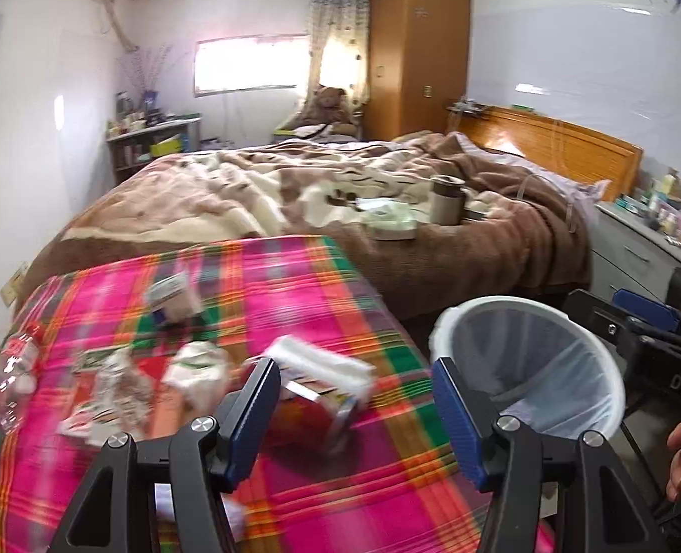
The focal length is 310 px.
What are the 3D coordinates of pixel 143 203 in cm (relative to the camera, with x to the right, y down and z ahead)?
(-57.8, -21.6, 75.1)

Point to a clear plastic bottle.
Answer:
[11, 383]

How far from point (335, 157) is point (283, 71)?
1.56 metres

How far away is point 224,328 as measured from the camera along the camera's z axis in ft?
1.04

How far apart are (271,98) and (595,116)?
239.9cm

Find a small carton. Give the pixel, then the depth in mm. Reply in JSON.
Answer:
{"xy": [174, 295], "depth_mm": 292}

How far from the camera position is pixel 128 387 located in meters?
0.19

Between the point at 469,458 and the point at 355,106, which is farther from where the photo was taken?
the point at 355,106

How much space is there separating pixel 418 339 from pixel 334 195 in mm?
455

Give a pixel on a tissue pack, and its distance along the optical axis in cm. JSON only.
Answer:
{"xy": [391, 226], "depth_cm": 65.6}

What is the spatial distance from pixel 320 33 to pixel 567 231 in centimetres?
241.4

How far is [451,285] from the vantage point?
2.194 feet

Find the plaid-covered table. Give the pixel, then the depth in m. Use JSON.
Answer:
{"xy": [341, 507], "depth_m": 0.164}

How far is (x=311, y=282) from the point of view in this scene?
393 millimetres

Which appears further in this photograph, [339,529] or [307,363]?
[307,363]

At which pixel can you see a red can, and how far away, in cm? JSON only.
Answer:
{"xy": [310, 418], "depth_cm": 18.6}

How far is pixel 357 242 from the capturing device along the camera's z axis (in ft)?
2.14

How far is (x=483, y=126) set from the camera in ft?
5.44

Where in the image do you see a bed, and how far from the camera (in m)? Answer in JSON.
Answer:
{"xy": [310, 203], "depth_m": 0.774}

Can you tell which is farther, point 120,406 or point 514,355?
point 514,355

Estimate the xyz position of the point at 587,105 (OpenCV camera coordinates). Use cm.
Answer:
(119.3, -86.2, 96.7)

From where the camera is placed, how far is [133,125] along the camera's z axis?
1780 millimetres

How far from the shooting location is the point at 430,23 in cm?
153.4
